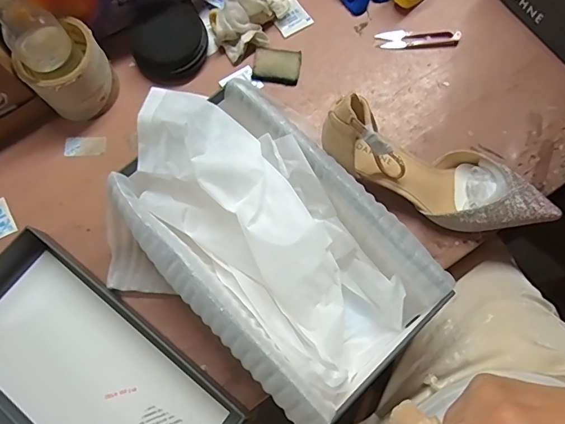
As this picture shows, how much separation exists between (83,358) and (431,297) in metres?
0.356

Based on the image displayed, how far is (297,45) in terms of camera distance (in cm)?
55.7

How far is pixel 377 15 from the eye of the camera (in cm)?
56.5

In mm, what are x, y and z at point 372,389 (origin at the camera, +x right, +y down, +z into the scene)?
(103, 203, 502)

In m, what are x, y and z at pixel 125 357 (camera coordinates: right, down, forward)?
(-0.165, 0.152, 0.459)

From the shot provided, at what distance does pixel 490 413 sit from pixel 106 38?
1.936ft

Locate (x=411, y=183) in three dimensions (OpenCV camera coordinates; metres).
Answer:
(0.137, -0.031, 0.466)

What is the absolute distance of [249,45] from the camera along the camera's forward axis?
0.554 m

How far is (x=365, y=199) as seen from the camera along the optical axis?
40.3 centimetres

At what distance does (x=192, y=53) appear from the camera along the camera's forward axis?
531 mm

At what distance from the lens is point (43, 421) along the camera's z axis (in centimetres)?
44.3

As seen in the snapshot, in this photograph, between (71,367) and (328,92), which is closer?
(71,367)

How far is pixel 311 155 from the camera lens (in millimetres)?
416

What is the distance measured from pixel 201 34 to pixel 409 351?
0.450 m

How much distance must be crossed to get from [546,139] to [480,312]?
21.7 cm

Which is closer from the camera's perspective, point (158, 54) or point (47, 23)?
point (47, 23)

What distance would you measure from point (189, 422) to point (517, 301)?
1.225ft

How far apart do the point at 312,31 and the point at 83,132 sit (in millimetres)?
314

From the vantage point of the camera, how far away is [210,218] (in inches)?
17.82

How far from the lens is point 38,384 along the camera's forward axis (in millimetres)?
453

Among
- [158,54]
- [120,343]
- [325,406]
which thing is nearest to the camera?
[325,406]

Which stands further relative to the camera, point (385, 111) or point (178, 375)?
point (385, 111)

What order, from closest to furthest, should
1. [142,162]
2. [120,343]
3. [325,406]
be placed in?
[325,406]
[142,162]
[120,343]
